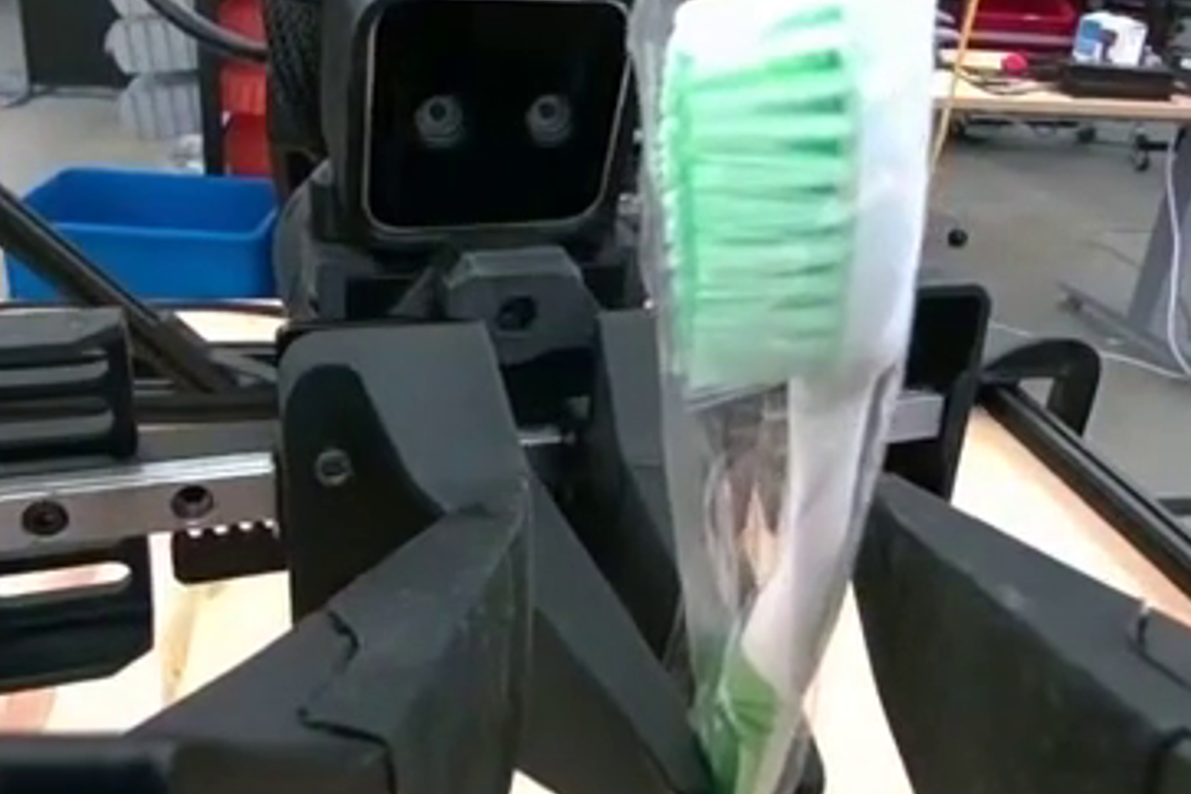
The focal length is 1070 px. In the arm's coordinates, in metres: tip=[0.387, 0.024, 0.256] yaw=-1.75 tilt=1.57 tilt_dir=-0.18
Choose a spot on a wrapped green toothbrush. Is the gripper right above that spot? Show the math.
Wrapped green toothbrush: at (762, 234)
Where the gripper would land: (670, 703)
Gap right in the image: about 0.001 m
Gap up in the image: about -0.016 m, after correcting for the viewing angle (in raw pixels, the point is above the landing spot)
Image right, in the arm's axes = (cos(yaw), sin(yaw)) = (cos(-1.75), sin(-1.75)) = (-0.178, -0.984)
Image up, in the arm's axes = (-sin(yaw), cos(yaw)) = (0.984, -0.178)
Move = gap right * image right + gap up * image up = 0.001 * (-0.178, -0.984) + (-0.016) * (0.984, -0.178) = (-0.016, 0.002) m
New position = tip + move = (0.387, 0.024) + (-0.016, 0.002) = (0.371, 0.026) m
Distance to move = sqrt((-0.016)^2 + 0.002^2) = 0.016 m
Lined up (within 0.02 m)? 0.016 < 0.02, so yes
